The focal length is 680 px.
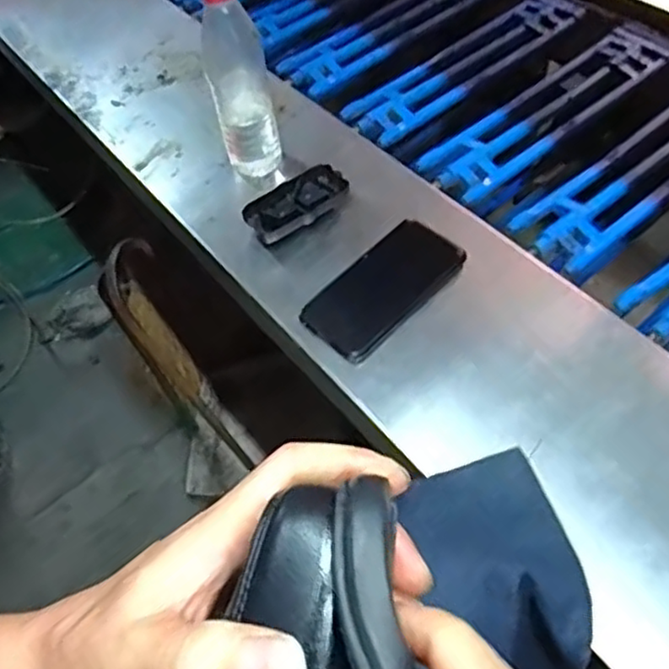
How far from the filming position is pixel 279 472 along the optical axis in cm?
25.9

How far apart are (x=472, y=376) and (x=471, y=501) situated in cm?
12.2

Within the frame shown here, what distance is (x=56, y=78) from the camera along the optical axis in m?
0.908

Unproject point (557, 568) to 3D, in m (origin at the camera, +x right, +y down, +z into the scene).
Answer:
(0.155, 0.161, 0.490)

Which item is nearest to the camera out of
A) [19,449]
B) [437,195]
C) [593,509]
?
[593,509]

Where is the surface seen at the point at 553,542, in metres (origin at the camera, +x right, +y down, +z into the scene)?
(0.157, 0.148, 0.503)

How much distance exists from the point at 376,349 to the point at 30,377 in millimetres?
1239

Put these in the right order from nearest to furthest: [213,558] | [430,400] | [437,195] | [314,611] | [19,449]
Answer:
[314,611]
[213,558]
[430,400]
[437,195]
[19,449]

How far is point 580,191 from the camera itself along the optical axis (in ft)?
2.499

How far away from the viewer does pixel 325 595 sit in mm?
212

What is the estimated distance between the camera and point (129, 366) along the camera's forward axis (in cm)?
160.9

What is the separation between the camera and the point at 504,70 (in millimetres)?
897

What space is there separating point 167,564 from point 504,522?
1.060 ft

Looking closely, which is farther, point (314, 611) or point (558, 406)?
point (558, 406)

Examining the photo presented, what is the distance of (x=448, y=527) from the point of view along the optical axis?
19.43 inches

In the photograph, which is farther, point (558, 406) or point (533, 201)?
point (533, 201)

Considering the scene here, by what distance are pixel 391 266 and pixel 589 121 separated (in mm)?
372

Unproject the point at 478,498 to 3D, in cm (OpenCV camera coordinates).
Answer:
(10.7, 12.1, 51.8)

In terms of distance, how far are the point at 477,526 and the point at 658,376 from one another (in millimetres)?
218

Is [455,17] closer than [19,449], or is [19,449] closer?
[455,17]

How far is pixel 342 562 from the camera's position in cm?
21.5

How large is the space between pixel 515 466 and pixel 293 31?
2.490 ft

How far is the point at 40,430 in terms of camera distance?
1.569 metres
